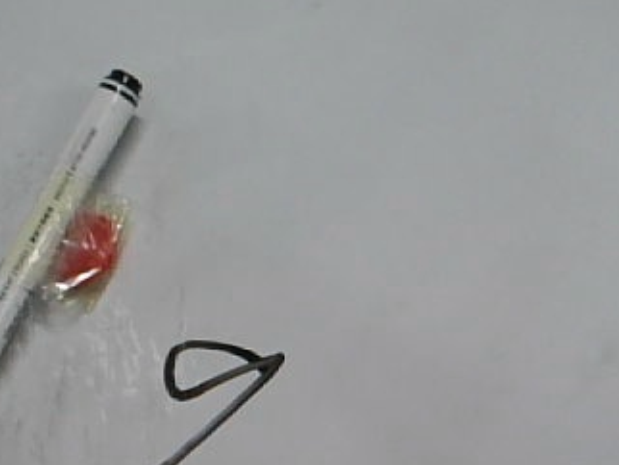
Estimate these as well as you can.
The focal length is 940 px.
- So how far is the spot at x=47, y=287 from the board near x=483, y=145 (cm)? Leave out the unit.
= 16.7
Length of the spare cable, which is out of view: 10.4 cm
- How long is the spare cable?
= The spare cable is 10.4 cm long.
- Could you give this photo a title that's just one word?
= Doodle
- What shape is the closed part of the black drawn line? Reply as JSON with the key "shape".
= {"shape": "loop"}
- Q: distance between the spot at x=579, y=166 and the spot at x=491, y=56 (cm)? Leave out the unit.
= 5.3
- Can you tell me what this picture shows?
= A white marker with a black end and a red item in clear wrapping lie on a pale, smudged surface with a dark looping line on it.
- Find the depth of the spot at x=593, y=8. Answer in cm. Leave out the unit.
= 33.4
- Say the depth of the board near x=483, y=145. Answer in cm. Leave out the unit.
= 32.6
